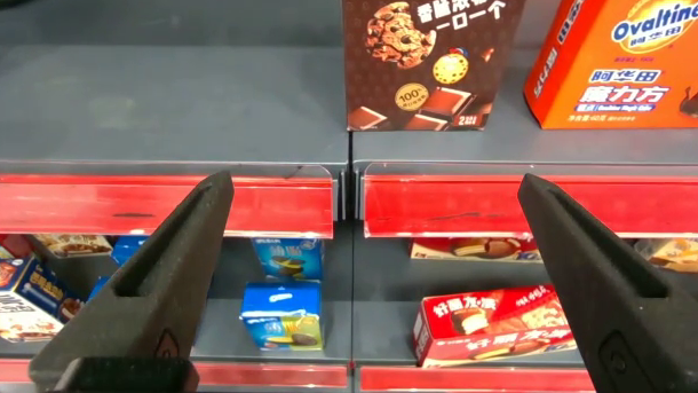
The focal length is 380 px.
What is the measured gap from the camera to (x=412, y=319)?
0.547 metres

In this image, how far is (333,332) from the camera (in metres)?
0.538

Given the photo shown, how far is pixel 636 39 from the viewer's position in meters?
0.194

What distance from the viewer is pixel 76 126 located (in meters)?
0.251

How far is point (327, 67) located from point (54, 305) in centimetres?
46.7

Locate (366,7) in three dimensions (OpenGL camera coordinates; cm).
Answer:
(0.9, 9.2, -18.2)

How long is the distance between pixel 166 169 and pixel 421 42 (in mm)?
167

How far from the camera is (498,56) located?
0.200 meters

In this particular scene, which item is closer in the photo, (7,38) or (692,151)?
(692,151)

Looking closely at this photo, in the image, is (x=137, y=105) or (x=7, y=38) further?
(x=7, y=38)

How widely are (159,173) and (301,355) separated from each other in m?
0.362

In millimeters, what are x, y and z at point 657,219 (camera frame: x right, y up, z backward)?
(188, -14, -225)

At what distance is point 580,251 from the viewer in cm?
9.1

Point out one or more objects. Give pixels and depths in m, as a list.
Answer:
- red rails (158, 202): 0.229 m

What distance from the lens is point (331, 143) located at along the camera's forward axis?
0.773ft

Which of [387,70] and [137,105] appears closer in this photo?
[387,70]

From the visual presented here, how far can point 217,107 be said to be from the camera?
10.21 inches

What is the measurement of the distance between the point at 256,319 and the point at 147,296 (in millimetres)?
378
